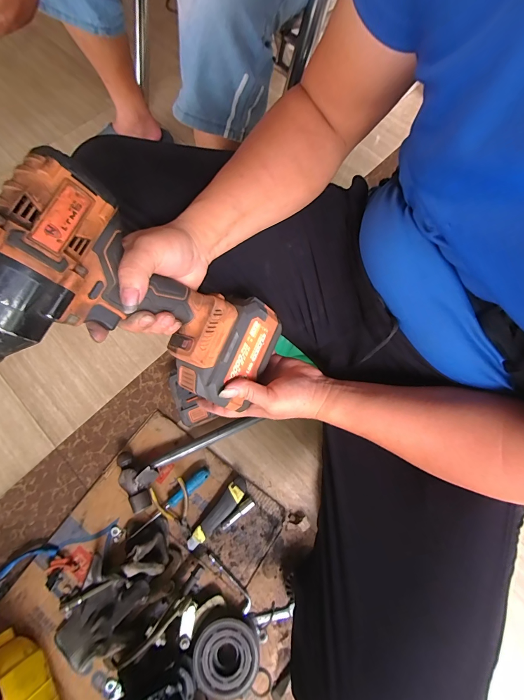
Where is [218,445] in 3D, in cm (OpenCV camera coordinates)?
(-9.5, 21.1, 68.6)

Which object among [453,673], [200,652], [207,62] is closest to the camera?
[453,673]

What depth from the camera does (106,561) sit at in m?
0.60

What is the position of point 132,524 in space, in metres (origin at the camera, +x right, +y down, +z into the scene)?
(-0.262, 0.352, 0.629)

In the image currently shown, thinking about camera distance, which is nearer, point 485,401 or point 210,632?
point 485,401

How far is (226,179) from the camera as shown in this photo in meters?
0.32

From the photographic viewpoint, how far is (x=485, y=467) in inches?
10.71

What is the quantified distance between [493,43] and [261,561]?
0.74 m

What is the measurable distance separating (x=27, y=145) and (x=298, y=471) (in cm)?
127.5

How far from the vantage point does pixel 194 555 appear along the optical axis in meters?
0.61

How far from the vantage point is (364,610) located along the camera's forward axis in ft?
0.89

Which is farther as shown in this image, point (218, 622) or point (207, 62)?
point (218, 622)

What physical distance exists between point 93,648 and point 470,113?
88.7 centimetres

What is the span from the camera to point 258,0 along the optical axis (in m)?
0.40

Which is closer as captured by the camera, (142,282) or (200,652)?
(142,282)

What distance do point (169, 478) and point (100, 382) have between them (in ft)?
0.92

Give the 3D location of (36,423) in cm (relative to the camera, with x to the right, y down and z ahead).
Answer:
(-50.9, 16.5, 70.2)

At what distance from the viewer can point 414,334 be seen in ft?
1.04

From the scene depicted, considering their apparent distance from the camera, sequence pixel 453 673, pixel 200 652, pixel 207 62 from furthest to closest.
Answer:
pixel 200 652 → pixel 207 62 → pixel 453 673

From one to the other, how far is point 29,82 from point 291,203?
1.27 meters

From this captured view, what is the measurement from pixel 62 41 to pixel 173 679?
1.74 m

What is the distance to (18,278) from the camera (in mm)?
205

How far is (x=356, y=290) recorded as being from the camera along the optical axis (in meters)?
0.38
